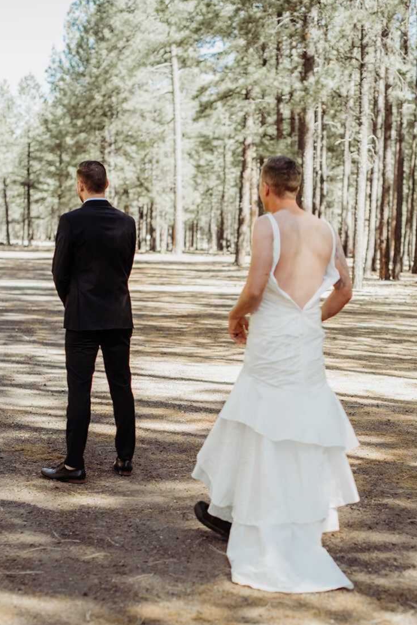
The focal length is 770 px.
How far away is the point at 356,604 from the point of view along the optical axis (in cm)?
358

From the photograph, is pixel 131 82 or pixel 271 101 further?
pixel 131 82

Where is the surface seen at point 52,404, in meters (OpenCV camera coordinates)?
(-1.58, 0.93, 7.78)

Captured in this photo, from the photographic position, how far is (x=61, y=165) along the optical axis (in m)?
54.2

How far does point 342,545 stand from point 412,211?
38207 mm

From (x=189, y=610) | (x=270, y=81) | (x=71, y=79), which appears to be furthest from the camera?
(x=71, y=79)

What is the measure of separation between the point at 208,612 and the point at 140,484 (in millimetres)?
1974

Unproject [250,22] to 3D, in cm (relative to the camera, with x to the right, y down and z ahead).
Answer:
(118, -808, 2186)

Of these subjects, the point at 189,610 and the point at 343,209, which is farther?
the point at 343,209

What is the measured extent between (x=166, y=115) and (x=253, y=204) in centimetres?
1078

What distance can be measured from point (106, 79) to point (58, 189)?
14.1 meters

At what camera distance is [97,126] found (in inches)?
1799

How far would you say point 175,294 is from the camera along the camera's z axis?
21307 millimetres

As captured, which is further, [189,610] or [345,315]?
[345,315]

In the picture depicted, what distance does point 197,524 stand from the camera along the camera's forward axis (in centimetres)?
464

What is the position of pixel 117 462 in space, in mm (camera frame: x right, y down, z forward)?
(-663, 1091, 5600)

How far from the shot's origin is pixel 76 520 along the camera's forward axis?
4.66 m

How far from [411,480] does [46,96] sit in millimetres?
71887

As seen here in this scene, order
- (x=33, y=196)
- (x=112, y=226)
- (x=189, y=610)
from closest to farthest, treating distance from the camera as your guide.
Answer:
(x=189, y=610) < (x=112, y=226) < (x=33, y=196)

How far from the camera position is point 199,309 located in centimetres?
1759

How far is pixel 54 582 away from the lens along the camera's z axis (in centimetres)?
377

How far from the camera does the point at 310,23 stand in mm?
21947

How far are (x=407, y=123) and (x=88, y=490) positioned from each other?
43.6 meters
